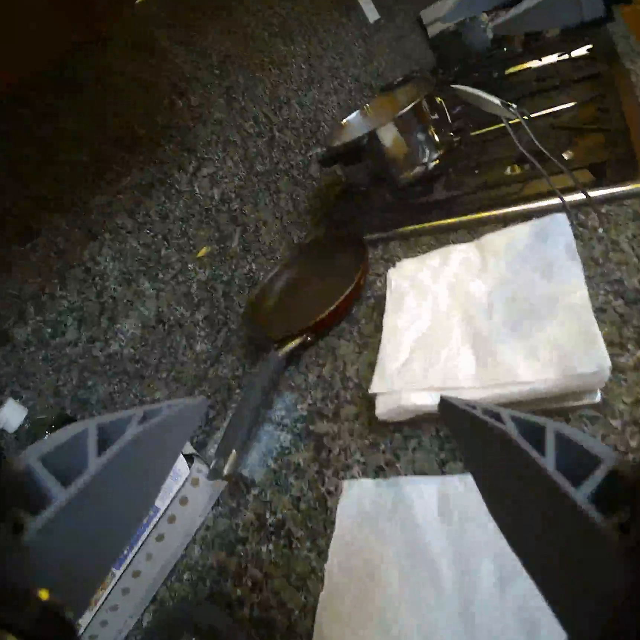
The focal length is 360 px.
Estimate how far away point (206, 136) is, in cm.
56.9
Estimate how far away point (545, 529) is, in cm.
6.3
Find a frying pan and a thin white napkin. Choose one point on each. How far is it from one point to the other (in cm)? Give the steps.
Frying pan: at (309, 293), depth: about 53.0 cm
Thin white napkin: at (487, 319), depth: about 27.5 cm
Difference in the image plane: about 14.8 cm
Depth difference = 53.0 - 27.5 = 25.5 cm
Total distance = sqrt(difference in the image plane^2 + depth difference^2) = sqrt(14.8^2 + 25.5^2) = 29.5 cm
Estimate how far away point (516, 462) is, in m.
0.07
